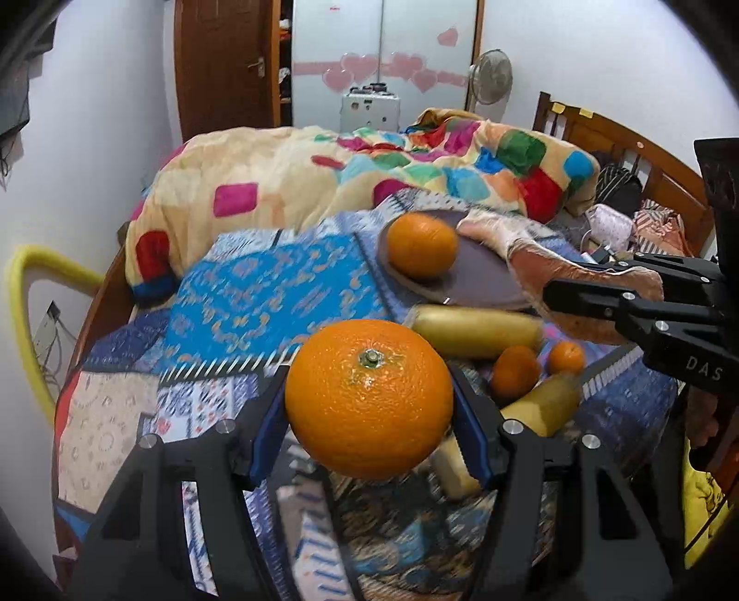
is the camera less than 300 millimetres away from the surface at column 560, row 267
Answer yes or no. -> yes
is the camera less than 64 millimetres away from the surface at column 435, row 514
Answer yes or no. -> no
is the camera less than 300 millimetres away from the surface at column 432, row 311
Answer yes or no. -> yes
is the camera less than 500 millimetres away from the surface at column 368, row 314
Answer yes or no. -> yes
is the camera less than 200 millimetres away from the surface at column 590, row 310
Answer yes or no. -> yes
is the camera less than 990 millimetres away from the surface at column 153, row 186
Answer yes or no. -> yes
